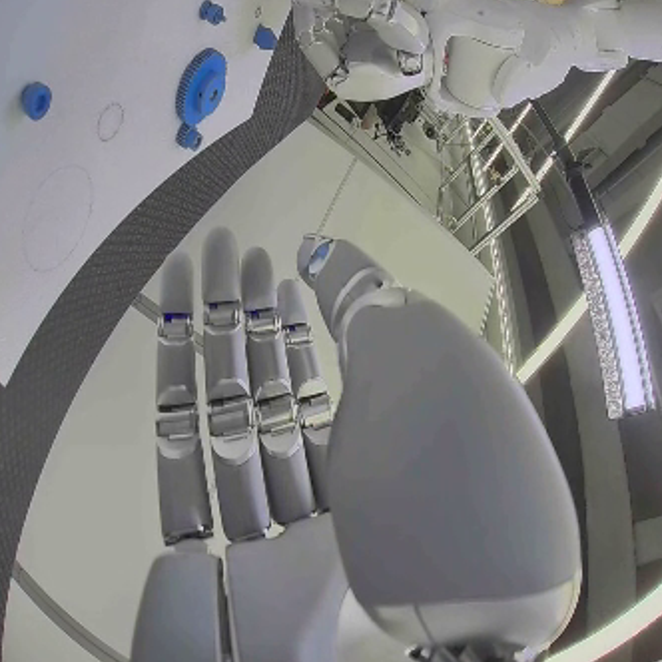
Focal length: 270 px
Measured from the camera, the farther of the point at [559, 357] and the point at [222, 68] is the point at [559, 357].
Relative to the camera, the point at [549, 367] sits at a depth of 2.0 m.
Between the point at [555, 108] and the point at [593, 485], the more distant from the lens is the point at [555, 108].
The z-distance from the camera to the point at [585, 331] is 1.7 m.
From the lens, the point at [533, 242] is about 2.4 m away.
